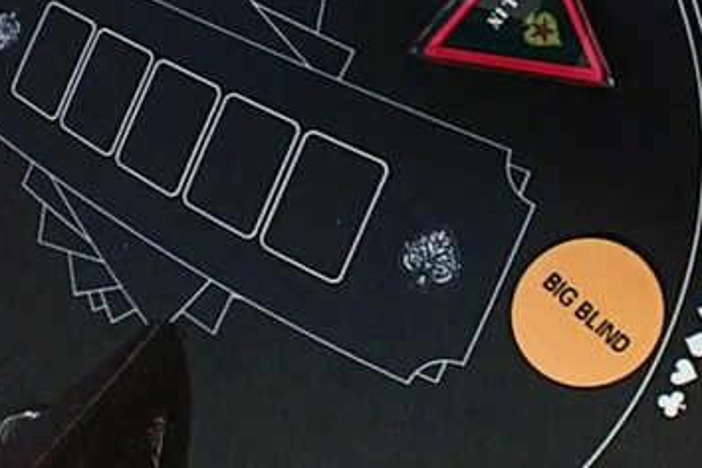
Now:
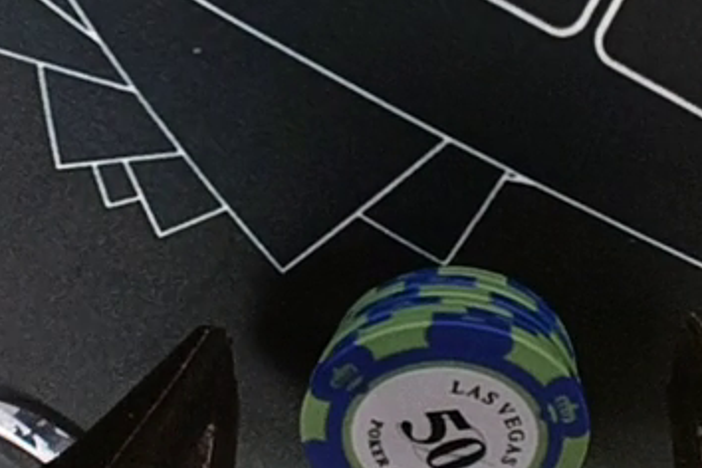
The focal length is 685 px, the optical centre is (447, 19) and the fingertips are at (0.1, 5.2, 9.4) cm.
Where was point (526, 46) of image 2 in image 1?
[234, 243]
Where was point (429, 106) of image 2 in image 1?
[203, 266]
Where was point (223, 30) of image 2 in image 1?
[132, 238]
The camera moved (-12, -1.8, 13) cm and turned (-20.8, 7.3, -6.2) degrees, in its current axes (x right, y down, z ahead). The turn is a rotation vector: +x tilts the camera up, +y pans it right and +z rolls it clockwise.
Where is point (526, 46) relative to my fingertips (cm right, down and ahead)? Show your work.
Same point in image 1: (234, 243)
Lens distortion: too large to triangulate
Estimated depth ≈ 9.8 cm
Right of the camera = (x - centre x) × depth / focal length = (526 - 447) × 9.8 / 685 = 1.1 cm
Down from the camera = (y - centre y) × depth / focal length = (46 - 19) × 9.8 / 685 = 0.4 cm
From the fingertips = (right, down, depth) - fingertips = (1.1, 0.4, 9.8) - (0.1, 5.2, 9.4) = (1.0, -4.8, 0.4) cm
Would closing now pinch that exact spot? no
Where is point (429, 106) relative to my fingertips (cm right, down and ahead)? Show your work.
Same point in image 1: (203, 266)
Lens distortion: too large to triangulate
Estimated depth ≈ 9.9 cm
Right of the camera = (x - centre x) × depth / focal length = (429 - 447) × 9.9 / 685 = -0.3 cm
Down from the camera = (y - centre y) × depth / focal length = (106 - 19) × 9.9 / 685 = 1.3 cm
From the fingertips = (right, down, depth) - fingertips = (-0.3, 1.3, 9.9) - (0.1, 5.2, 9.4) = (-0.4, -3.9, 0.5) cm
Would closing now pinch that exact spot? no
